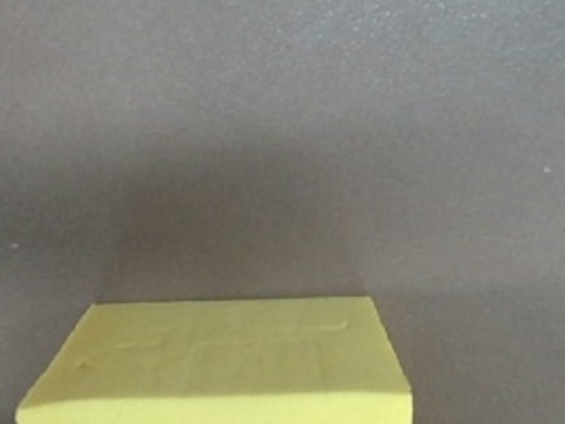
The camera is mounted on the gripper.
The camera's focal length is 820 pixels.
In the real scene, pixel x=502, y=3 and pixel x=331, y=98 are separated by 4.2 centimetres, point to point.
From the viewpoint of this photo, pixel x=343, y=83 is 17.6 centimetres away.
As the crow flies, pixel x=549, y=56 to pixel x=62, y=160 is 10.8 centimetres.
From where the picture was taken, pixel x=331, y=98 is about 17.6 centimetres away.
Looking through the camera, pixel x=45, y=327 is about 18.4 centimetres away.
